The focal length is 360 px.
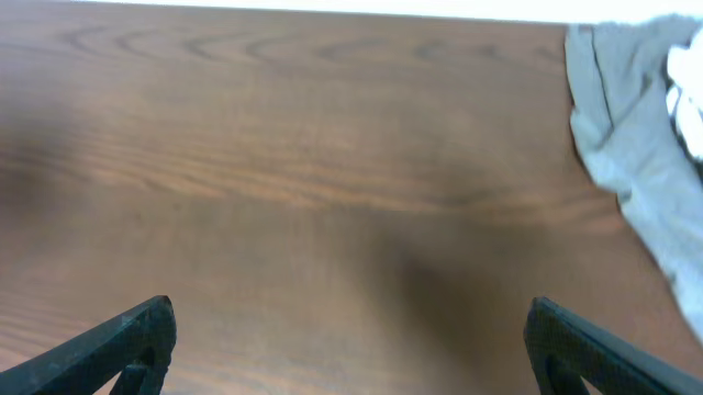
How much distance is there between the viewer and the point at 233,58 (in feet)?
1.625

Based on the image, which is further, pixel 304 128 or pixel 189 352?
pixel 304 128

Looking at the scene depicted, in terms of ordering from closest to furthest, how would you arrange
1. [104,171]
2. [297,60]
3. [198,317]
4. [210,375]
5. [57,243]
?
[210,375] → [198,317] → [57,243] → [104,171] → [297,60]

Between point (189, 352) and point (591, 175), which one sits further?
point (591, 175)

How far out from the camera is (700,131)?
371mm

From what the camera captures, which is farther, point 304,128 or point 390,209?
point 304,128

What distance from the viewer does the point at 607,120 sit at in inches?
16.23

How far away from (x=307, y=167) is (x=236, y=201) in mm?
83

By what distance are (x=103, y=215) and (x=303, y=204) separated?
21.0 cm

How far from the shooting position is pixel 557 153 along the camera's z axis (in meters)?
0.396

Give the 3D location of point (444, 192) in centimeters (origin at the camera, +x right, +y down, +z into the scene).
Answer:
(10.0, -0.4, 37.3)

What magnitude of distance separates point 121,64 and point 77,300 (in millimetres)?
338

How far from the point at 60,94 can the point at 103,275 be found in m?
0.290

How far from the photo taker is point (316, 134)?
0.419 m

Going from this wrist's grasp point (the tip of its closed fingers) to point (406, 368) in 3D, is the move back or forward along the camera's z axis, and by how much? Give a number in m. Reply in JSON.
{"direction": "forward", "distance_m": 0.194}

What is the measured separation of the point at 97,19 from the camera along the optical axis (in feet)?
1.825

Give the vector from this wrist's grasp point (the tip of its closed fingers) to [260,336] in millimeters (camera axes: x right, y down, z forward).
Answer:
(-74, 85, 209)

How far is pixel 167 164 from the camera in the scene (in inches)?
15.85

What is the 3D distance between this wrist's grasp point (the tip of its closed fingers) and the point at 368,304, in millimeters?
230

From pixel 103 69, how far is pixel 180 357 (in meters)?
0.419

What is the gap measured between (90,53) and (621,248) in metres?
0.707

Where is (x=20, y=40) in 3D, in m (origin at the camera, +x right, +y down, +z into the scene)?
(-0.494, -0.235, 0.533)

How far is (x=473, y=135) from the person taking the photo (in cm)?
41.2

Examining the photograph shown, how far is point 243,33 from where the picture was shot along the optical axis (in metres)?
0.525

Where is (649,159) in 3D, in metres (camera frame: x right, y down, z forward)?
(0.313, -0.038, 0.366)

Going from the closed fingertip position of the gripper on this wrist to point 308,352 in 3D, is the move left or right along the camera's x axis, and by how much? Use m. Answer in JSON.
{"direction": "left", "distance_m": 0.033}

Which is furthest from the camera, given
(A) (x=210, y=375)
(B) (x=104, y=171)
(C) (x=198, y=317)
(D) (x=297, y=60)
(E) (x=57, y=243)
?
(D) (x=297, y=60)
